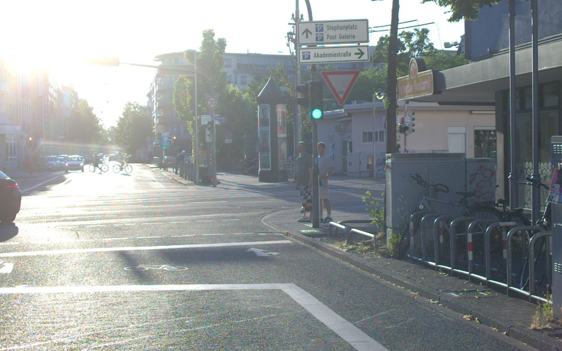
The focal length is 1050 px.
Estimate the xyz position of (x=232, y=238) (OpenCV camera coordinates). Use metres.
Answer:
(-0.92, 1.19, 20.02)

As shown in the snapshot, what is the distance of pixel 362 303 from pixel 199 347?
3.06 metres

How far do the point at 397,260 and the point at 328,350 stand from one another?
6.55m

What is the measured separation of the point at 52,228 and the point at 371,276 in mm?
10766

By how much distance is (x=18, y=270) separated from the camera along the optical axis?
1422 cm

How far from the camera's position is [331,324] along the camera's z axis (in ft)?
32.5

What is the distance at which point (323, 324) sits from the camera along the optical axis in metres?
9.88

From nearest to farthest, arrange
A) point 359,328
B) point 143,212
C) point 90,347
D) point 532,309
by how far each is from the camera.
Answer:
point 90,347 < point 359,328 < point 532,309 < point 143,212

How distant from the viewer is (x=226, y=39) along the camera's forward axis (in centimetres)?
5954

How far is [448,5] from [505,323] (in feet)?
31.3

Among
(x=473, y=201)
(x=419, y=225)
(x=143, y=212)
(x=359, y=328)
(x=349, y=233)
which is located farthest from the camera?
(x=143, y=212)

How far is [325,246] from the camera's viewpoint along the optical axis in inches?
705

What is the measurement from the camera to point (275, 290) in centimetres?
1227

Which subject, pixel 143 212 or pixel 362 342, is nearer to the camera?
pixel 362 342

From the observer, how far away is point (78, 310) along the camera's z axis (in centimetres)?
1061

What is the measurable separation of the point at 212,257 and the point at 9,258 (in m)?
3.07

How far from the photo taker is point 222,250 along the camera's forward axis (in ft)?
57.3

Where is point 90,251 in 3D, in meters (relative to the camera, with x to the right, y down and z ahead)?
(-3.13, 1.23, 17.22)

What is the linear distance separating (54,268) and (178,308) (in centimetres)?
446

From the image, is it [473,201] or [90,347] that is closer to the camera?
[90,347]

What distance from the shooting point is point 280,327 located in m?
9.56

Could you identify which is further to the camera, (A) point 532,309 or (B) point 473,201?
(B) point 473,201

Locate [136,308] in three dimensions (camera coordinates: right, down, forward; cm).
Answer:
(-147, 135, 1070)
